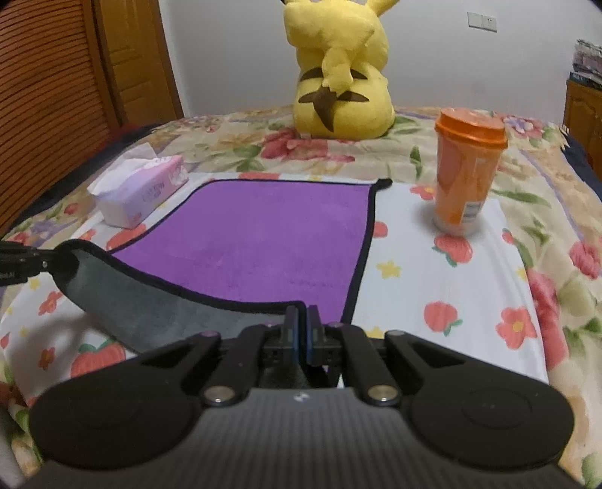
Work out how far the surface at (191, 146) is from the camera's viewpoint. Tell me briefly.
716 millimeters.
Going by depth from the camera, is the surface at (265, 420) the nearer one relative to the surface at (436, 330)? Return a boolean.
true
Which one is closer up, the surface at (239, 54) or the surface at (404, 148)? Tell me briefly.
The closer one is the surface at (404, 148).
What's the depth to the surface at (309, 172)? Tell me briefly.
The depth is 491 millimeters.
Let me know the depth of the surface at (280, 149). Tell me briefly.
Roughly 580 millimeters.
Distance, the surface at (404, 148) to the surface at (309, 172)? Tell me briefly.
Roughly 211 millimeters in a straight line.
